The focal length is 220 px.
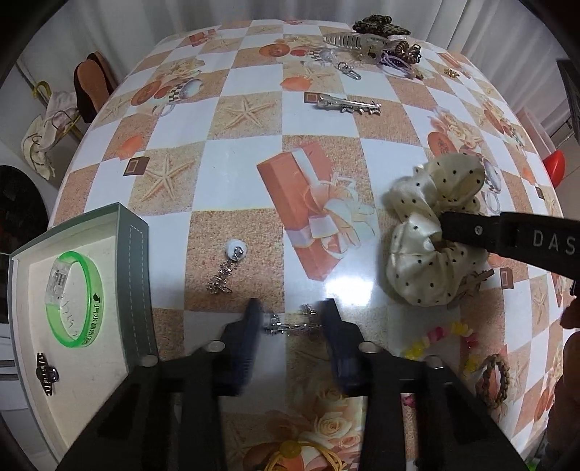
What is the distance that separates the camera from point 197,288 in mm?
128

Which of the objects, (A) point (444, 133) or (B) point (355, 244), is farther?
(A) point (444, 133)

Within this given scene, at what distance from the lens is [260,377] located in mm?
114

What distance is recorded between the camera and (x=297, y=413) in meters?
0.108

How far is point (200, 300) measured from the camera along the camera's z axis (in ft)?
0.412

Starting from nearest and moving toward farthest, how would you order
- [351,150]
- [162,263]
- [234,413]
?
[234,413] < [162,263] < [351,150]

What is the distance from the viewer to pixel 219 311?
0.408 ft

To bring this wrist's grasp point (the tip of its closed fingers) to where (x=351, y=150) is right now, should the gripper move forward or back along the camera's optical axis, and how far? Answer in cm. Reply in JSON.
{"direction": "forward", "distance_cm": 2.9}

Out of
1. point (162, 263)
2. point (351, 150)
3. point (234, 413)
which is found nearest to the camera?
point (234, 413)

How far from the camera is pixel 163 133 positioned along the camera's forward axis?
162mm

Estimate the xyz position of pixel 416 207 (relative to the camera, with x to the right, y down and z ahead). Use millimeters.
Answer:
(80, -26, 127)

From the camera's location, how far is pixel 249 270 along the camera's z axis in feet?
0.433

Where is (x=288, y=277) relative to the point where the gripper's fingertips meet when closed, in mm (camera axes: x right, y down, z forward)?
(-3, -17, 1)

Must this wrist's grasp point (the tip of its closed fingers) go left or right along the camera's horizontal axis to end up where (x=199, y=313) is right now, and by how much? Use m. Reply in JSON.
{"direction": "left", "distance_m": 0.056}

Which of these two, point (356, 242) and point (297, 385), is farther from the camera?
point (356, 242)

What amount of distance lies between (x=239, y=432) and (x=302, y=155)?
0.646ft

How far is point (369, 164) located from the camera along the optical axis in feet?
0.511

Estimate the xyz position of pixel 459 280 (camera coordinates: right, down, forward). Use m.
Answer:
(0.105, 0.021, 0.111)

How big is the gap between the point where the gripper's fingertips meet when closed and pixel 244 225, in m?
0.058

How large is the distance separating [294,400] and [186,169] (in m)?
0.177

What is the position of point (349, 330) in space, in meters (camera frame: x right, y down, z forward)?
(0.025, 0.036, 0.091)

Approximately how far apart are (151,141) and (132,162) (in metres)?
0.027

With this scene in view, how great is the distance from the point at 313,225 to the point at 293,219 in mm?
13

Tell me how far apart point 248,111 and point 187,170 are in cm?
7.8

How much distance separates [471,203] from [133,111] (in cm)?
33.3

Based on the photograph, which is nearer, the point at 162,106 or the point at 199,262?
the point at 199,262

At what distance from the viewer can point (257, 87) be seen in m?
0.181
